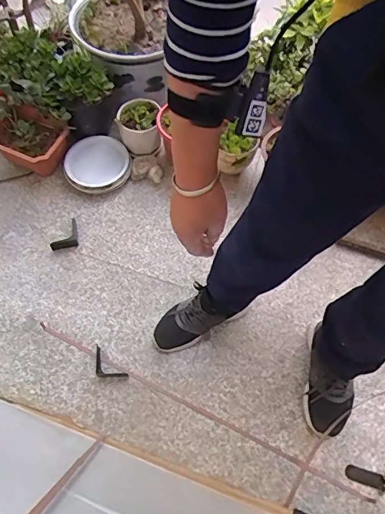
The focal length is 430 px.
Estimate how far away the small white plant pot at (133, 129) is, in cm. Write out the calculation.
Endpoints: (138, 98), (138, 156)
Physical size ≈ 17.6 cm
Size in the image = 156 − 98 = 58 px
Distance from the camera = focal length × physical size ÷ size in the image = 430 × 17.6 ÷ 58 = 130.5 cm
